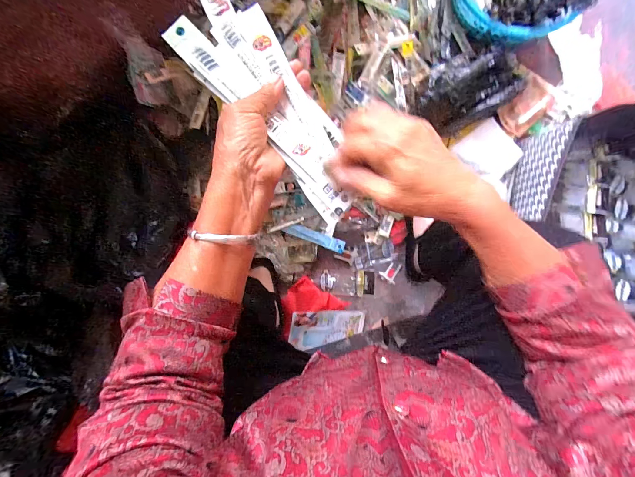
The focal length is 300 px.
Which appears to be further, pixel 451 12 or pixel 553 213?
pixel 451 12

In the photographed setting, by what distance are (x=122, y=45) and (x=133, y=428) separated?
0.739m

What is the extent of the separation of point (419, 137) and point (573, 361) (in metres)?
0.210

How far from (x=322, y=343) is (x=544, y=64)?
2.894 feet

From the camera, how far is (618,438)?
17.7cm

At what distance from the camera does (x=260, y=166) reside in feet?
0.840

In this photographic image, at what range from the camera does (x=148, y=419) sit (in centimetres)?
19.8

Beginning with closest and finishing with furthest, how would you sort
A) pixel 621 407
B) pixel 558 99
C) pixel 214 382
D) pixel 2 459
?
pixel 621 407 < pixel 214 382 < pixel 2 459 < pixel 558 99

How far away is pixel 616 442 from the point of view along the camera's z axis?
17.7 cm

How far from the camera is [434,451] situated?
17.4 centimetres

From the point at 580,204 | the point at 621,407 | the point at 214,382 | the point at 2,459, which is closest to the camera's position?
the point at 621,407

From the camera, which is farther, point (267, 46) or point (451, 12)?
point (451, 12)

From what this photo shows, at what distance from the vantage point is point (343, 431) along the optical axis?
0.639 ft

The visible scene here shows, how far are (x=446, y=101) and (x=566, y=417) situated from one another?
65.6 cm

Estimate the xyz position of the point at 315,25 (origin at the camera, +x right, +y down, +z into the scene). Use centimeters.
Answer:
(-0.5, -48.4, 67.7)

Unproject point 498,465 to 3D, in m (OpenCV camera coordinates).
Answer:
(0.097, 0.121, 0.159)

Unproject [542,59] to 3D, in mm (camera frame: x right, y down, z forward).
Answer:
(567, -451, 751)

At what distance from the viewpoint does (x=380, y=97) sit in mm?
673

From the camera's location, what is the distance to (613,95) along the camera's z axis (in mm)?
727

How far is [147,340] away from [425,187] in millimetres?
245

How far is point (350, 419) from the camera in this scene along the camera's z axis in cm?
20.3

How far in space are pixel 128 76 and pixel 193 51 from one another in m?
0.506

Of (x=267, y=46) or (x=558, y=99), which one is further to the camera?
(x=558, y=99)
